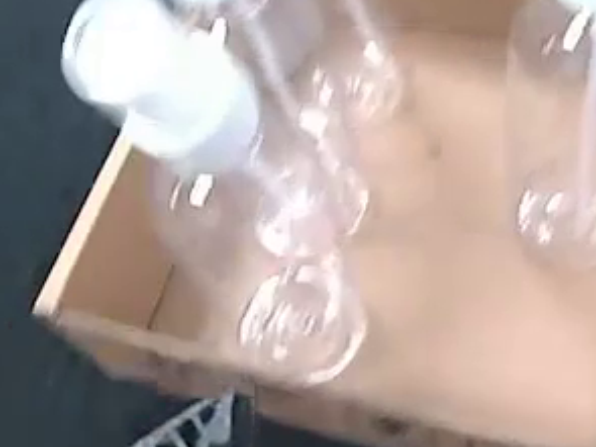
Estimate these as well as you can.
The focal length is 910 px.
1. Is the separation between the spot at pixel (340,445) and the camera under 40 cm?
Yes
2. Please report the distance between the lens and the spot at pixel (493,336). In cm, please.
26.3
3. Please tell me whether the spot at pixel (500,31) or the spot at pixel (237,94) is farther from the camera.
spot at pixel (500,31)
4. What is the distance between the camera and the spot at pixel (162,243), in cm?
29.6
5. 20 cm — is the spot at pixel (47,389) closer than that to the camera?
No
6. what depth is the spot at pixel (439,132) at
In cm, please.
29.6
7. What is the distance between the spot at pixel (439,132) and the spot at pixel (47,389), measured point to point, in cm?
14.7
